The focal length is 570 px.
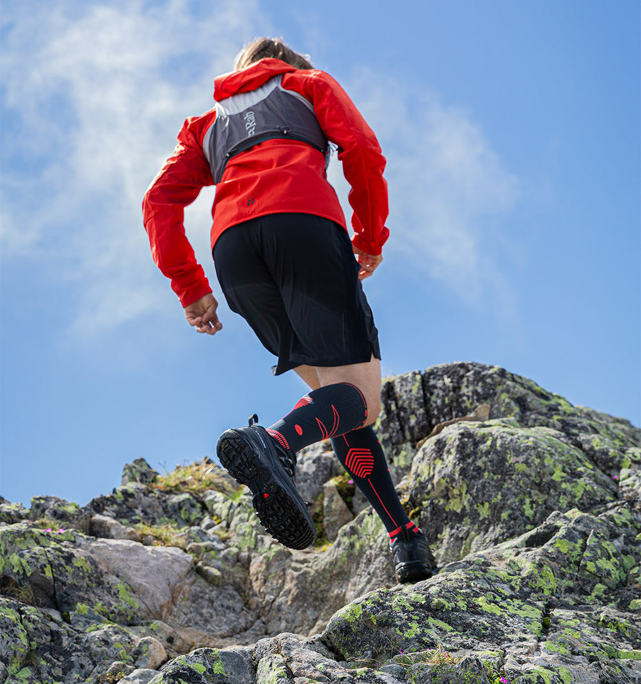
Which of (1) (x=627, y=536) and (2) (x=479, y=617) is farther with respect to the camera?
(1) (x=627, y=536)

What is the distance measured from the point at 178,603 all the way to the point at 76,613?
115cm

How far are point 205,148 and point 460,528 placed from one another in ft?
11.1

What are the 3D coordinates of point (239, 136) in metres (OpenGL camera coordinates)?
(-0.51, 1.30, -3.63)

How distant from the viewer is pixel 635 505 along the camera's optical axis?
155 inches

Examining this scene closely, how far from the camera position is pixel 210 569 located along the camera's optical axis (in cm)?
527

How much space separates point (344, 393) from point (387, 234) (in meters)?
1.36

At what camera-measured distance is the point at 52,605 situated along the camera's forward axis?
385 centimetres

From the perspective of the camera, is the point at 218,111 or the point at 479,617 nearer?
the point at 479,617

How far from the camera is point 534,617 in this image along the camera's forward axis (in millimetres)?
2906

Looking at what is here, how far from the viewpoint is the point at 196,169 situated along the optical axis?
161 inches

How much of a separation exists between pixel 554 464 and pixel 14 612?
3.72 m

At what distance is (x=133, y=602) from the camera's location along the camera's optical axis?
4.37m

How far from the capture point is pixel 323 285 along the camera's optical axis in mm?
3221

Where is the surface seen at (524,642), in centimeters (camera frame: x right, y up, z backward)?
(94, -138, -262)

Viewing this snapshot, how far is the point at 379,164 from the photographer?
3576mm

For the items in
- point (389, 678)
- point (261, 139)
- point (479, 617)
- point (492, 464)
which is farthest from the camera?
point (492, 464)

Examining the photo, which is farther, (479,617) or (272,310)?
(272,310)

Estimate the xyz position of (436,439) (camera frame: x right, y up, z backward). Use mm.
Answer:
(1003, -841, -4949)

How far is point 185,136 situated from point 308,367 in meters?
1.92

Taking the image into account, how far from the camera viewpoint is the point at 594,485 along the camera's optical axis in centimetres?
419

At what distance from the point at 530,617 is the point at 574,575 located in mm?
619

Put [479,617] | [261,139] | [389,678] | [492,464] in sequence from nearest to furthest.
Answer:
[389,678]
[479,617]
[261,139]
[492,464]
